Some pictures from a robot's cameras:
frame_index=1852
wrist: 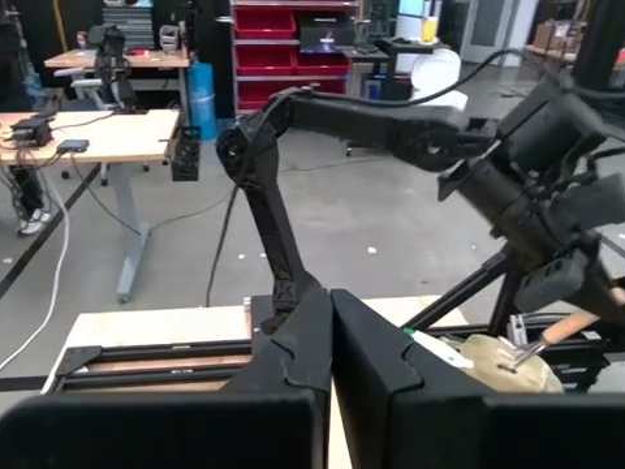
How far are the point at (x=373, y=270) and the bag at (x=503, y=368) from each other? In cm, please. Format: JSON {"estimate_cm": 187.3}
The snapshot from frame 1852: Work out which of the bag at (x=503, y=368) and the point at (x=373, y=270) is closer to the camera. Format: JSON {"estimate": "bag at (x=503, y=368)"}
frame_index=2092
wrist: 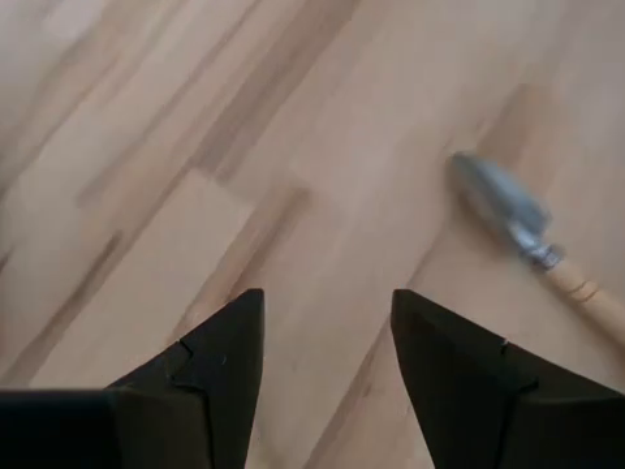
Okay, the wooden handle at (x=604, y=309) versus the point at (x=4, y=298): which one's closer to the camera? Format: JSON {"estimate": "point at (x=4, y=298)"}
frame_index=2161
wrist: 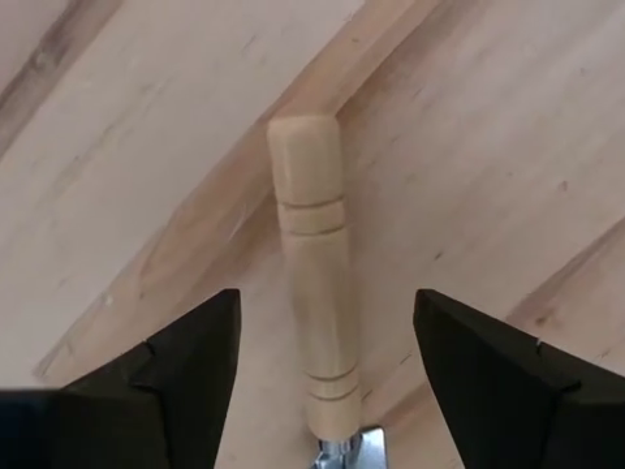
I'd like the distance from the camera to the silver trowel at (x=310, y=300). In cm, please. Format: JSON {"estimate_cm": 11.0}
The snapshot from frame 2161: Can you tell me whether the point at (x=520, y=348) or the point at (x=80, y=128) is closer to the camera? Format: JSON {"estimate": "point at (x=520, y=348)"}
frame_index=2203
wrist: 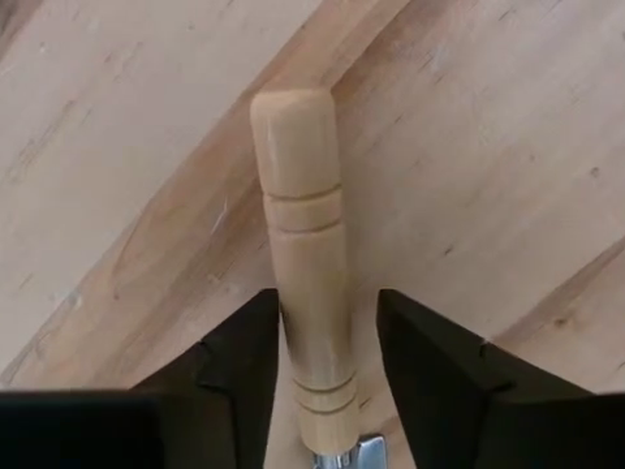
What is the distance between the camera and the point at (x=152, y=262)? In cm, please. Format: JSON {"estimate_cm": 10.7}
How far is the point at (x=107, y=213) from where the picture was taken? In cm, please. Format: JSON {"estimate_cm": 10.2}
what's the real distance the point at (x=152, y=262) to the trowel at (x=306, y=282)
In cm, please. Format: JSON {"estimate_cm": 4.4}
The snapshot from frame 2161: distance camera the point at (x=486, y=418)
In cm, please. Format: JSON {"estimate_cm": 7.5}
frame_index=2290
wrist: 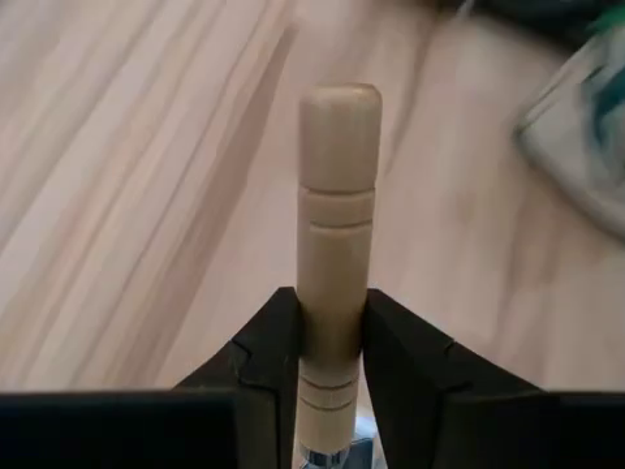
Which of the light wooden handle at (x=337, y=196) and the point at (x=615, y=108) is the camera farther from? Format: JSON {"estimate": "point at (x=615, y=108)"}
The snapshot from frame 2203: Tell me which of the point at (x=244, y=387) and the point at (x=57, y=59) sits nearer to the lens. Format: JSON {"estimate": "point at (x=244, y=387)"}
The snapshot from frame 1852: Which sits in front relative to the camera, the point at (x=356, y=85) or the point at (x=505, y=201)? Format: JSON {"estimate": "point at (x=505, y=201)"}
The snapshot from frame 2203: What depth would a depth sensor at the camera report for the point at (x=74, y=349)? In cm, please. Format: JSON {"estimate_cm": 11.5}
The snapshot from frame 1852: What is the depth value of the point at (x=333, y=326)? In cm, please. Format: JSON {"estimate_cm": 8.6}
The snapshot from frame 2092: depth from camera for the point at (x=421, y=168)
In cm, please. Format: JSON {"estimate_cm": 25.1}
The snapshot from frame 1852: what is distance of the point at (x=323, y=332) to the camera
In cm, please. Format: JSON {"estimate_cm": 7.9}
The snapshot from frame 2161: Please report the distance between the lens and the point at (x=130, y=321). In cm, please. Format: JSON {"estimate_cm": 12.6}
